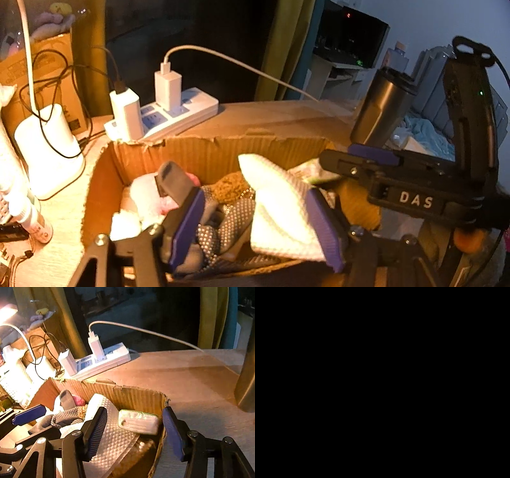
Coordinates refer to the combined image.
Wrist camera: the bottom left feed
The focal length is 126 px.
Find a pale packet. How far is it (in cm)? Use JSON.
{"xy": [138, 422], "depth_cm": 13.7}
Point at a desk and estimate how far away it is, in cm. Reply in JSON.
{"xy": [208, 385], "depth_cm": 22.5}
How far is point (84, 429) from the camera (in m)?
0.083
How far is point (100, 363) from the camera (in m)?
0.315
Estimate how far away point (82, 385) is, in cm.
21.1
